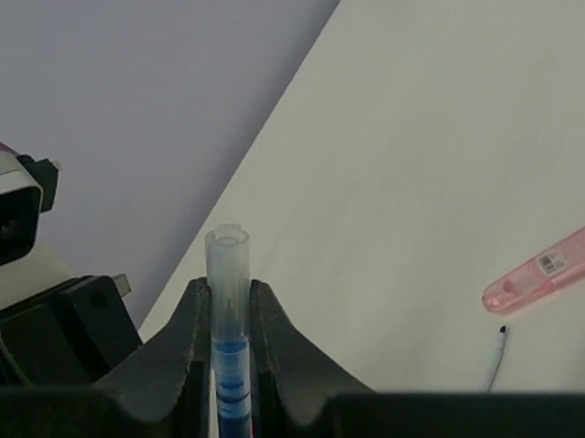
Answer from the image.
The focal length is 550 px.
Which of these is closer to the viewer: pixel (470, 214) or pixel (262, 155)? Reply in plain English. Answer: It's pixel (470, 214).
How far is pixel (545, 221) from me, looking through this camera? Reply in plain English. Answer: It's 39.0 cm away.
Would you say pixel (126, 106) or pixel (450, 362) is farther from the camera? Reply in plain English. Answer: Pixel (126, 106) is the more distant one.
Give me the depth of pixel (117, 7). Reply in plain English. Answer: 68.5 cm.
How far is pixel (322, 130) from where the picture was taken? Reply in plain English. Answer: That's 67.0 cm.
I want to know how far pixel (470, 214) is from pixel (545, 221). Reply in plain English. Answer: Roughly 6.0 cm.
